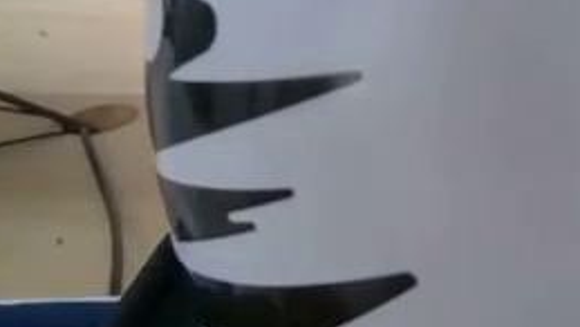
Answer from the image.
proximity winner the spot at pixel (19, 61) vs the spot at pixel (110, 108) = spot at pixel (110, 108)
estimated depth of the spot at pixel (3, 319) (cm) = 17.8
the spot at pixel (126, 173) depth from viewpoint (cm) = 37.7
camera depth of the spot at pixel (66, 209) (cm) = 35.4
